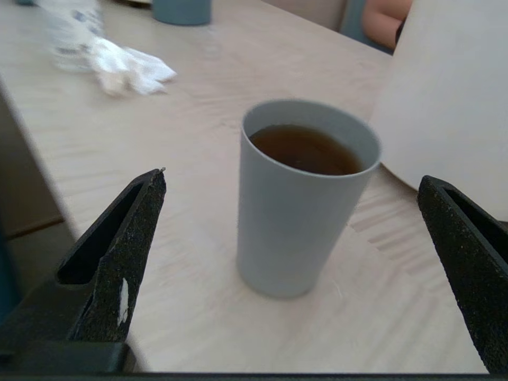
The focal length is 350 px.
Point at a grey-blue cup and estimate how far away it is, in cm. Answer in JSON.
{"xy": [297, 201], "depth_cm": 18.0}
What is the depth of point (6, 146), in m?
1.020
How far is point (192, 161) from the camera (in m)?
0.368
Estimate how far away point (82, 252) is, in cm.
8.6
